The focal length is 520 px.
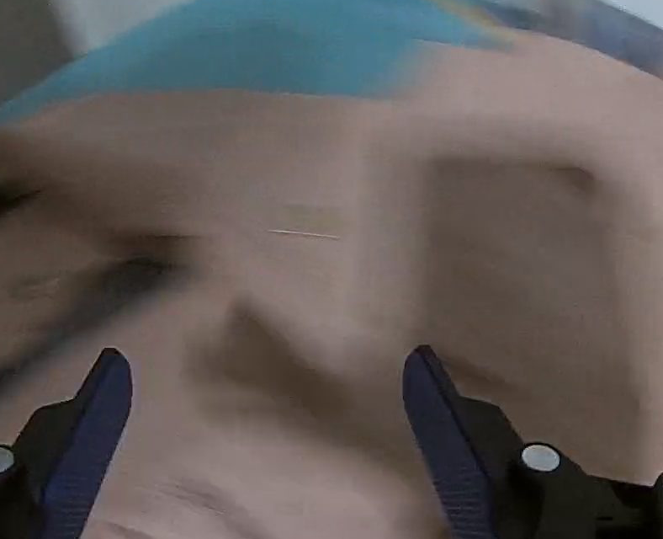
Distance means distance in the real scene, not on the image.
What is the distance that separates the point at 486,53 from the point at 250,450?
0.721 ft

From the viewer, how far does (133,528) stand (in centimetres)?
16.0

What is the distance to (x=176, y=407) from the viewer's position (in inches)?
7.34

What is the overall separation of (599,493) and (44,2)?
1.547 metres

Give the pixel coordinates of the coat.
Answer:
(515, 271)

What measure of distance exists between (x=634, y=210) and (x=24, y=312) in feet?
0.966

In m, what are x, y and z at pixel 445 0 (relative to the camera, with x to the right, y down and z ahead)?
(0.094, -0.204, 0.355)

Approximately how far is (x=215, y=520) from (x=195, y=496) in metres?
0.011

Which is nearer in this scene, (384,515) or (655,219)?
(384,515)

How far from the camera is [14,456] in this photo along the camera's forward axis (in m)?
0.069

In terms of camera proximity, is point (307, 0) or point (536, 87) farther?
point (307, 0)

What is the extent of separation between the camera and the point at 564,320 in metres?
0.182

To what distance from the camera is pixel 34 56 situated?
119.4 cm

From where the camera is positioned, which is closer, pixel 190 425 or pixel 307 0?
pixel 190 425

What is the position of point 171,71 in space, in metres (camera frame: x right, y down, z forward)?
(-0.118, -0.148, 0.352)

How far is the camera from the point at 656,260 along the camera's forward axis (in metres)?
0.189

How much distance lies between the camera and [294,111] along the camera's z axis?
9.32 inches

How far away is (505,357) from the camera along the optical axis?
0.178m
